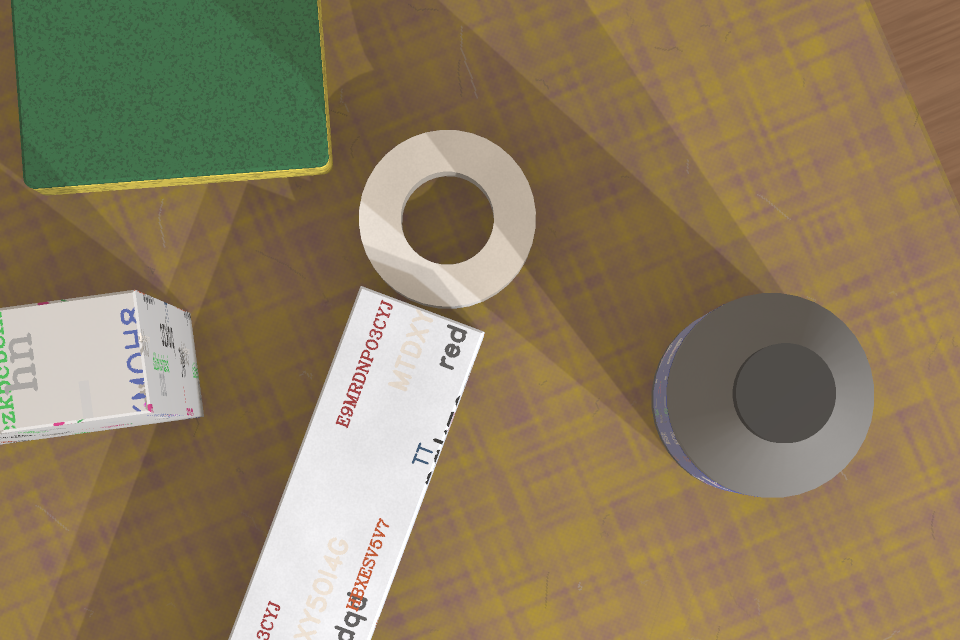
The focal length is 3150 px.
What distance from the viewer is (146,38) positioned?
1.06 meters

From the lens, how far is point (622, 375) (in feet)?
3.59

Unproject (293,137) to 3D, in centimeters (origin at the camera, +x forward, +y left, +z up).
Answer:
(106.1, 6.3, 6.2)

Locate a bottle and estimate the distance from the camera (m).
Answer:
(764, 396), 0.940 m

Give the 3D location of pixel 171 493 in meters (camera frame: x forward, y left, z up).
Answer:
(1.092, 0.107, -0.060)

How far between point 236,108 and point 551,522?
180mm

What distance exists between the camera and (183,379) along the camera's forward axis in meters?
1.03

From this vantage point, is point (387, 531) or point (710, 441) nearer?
point (710, 441)

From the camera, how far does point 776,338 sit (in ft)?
3.16

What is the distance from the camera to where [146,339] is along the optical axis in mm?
934

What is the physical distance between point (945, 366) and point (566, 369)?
132 mm

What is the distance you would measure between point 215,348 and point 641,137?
0.543 ft

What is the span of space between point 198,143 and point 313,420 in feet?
0.33

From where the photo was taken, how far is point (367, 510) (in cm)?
105.4

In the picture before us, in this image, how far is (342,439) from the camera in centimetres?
105.5

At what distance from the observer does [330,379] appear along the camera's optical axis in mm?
1055

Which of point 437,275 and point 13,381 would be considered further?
point 437,275
